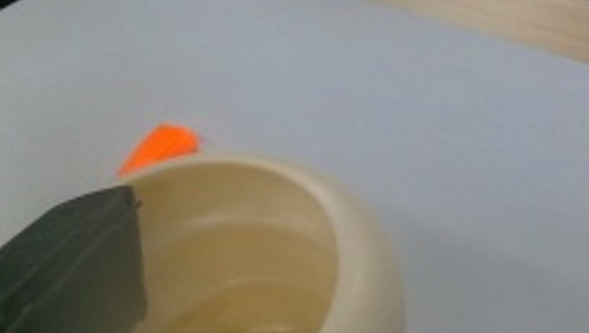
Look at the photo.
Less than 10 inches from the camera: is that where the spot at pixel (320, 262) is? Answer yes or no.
Yes.
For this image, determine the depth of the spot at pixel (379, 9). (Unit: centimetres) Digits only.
40.0
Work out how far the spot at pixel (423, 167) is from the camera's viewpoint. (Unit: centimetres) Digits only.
28.8
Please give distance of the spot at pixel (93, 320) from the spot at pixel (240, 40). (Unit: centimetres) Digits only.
34.0
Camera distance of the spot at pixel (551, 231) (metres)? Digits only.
0.247
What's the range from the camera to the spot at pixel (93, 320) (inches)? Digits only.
3.1
